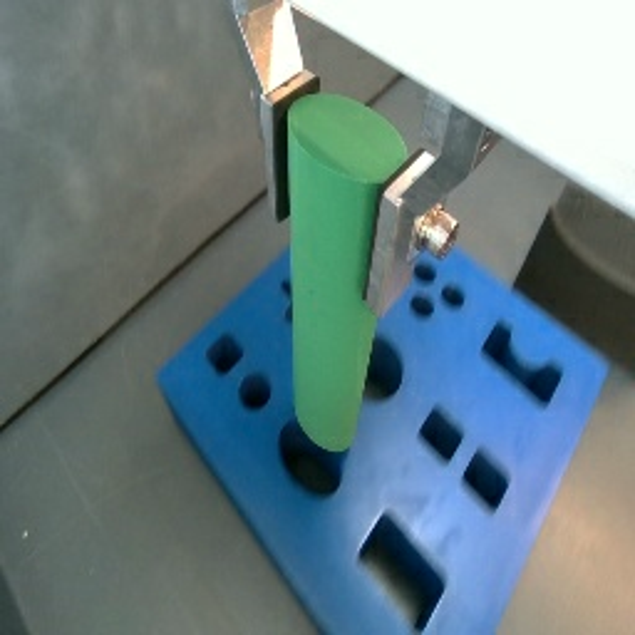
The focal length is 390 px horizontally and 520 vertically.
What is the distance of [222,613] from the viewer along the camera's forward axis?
247mm

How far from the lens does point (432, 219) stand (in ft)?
0.382

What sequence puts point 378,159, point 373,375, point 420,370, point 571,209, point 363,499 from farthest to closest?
point 571,209, point 373,375, point 420,370, point 363,499, point 378,159

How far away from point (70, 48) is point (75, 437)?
0.783 ft

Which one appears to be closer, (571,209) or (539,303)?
(539,303)

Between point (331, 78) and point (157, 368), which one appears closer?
point (157, 368)

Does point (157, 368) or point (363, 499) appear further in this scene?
point (157, 368)

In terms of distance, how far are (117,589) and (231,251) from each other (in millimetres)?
236

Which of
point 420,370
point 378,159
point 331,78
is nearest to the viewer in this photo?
point 378,159

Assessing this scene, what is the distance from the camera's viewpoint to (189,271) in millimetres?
380

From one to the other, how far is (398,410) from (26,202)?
0.310m

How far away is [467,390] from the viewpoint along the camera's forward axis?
264 millimetres

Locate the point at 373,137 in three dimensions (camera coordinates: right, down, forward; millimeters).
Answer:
(21, -46, 130)

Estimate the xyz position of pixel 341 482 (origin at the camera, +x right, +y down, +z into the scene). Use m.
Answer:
(0.019, 0.074, 0.236)

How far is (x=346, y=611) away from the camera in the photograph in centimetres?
20.4

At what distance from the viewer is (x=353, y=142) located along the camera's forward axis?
127 mm

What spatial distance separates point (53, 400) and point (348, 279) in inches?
11.41

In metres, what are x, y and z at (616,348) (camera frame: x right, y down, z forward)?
(0.259, 0.018, 0.325)

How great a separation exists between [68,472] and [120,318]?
106 mm

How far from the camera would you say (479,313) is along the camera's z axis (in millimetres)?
294

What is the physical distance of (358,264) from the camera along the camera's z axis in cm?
14.0

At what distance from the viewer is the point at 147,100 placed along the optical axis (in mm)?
353

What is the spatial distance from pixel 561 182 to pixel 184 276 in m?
0.423
